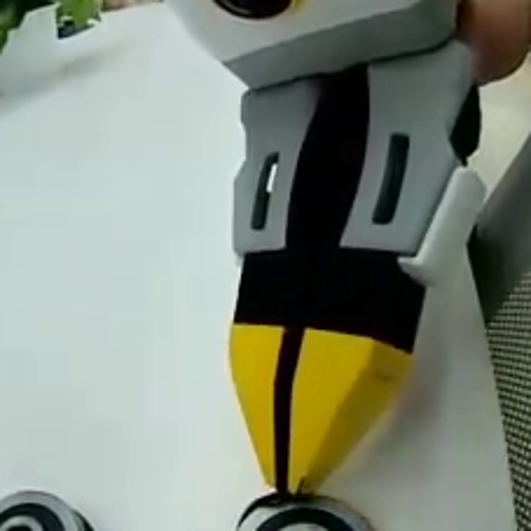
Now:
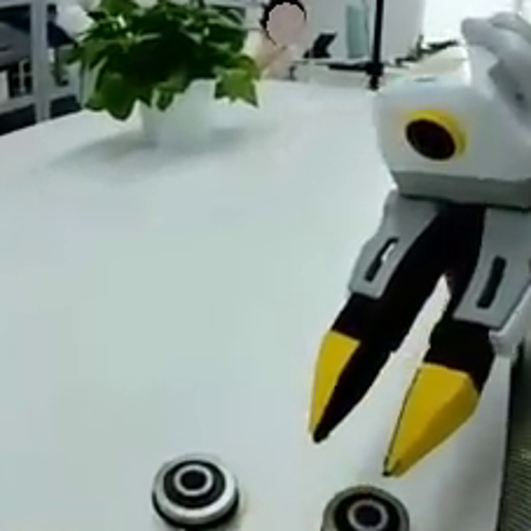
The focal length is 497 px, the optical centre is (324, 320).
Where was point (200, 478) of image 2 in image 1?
out of view
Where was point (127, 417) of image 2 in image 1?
out of view
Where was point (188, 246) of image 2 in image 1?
[23, 189]
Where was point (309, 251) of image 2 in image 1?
[170, 154]
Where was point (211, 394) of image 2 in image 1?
[49, 380]
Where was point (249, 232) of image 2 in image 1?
[96, 153]
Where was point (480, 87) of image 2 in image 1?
moved
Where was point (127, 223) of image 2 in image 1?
out of view
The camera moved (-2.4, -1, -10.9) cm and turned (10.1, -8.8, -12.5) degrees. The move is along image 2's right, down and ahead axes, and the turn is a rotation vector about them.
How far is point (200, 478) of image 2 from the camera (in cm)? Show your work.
Same point in image 1: out of view, so can't triangulate
Depth by eye ≈ 23.1 cm
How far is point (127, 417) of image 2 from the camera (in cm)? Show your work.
Same point in image 1: out of view, so can't triangulate
Depth by eye ≈ 28.7 cm
